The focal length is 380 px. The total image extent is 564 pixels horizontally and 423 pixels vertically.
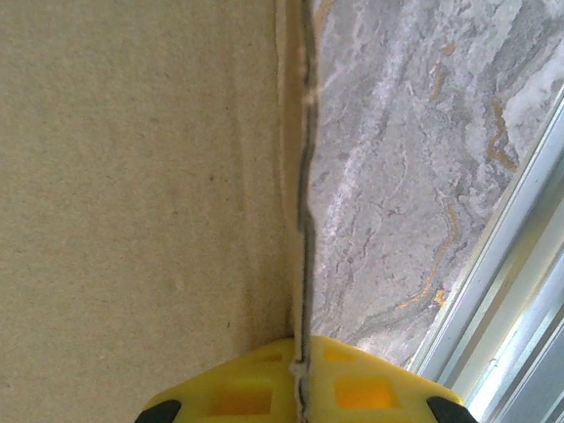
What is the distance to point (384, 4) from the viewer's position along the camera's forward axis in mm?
83

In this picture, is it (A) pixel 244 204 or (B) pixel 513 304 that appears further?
(B) pixel 513 304

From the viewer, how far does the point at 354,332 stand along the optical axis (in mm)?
119

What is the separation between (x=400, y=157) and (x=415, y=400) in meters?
0.059

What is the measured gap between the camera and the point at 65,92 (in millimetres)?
76

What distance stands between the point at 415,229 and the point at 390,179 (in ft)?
0.058

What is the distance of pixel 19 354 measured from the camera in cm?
10.0

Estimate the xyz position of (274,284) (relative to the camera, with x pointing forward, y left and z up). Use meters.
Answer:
(0.094, 0.002, -0.018)

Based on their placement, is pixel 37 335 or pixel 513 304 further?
pixel 513 304

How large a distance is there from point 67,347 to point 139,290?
0.027m

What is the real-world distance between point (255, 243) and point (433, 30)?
64 millimetres

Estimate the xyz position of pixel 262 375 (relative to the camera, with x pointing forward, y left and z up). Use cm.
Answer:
(7.1, 0.4, -3.1)

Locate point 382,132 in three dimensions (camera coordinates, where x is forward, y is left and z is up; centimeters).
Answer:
(9.5, -2.5, 2.0)

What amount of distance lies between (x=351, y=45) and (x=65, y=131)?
0.064 metres

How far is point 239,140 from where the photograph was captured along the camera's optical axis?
0.266 ft

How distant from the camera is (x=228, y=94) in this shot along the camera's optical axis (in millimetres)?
78

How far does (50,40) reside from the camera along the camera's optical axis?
0.074 meters

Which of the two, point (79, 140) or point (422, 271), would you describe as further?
point (422, 271)

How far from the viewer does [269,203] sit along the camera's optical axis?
8.6 centimetres

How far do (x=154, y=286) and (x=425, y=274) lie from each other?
3.02 inches

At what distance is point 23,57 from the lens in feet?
0.242

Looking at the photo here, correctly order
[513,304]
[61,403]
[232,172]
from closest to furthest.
[232,172], [61,403], [513,304]

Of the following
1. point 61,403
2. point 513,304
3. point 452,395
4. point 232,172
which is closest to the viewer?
point 452,395
